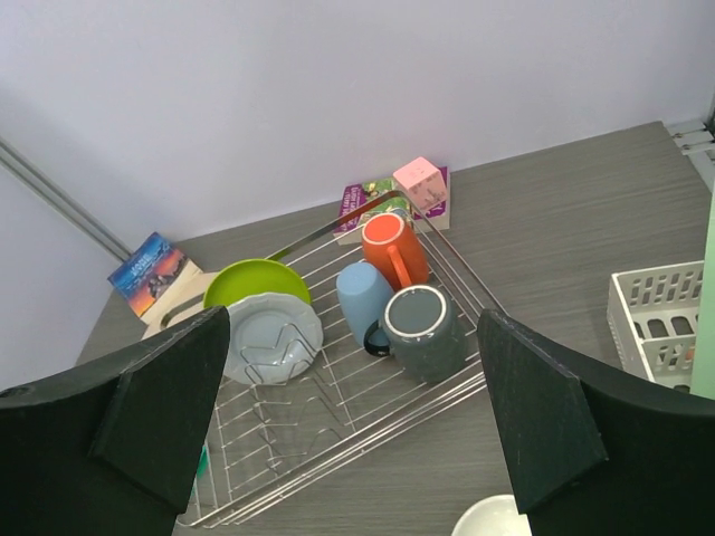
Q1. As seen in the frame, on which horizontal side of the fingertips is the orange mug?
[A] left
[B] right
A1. [B] right

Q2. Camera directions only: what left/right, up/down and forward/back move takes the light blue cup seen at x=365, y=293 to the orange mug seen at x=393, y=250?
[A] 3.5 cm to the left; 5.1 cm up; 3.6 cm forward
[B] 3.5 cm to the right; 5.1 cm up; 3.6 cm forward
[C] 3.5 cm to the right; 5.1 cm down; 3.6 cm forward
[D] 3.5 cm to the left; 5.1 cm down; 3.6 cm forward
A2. [B] 3.5 cm to the right; 5.1 cm up; 3.6 cm forward

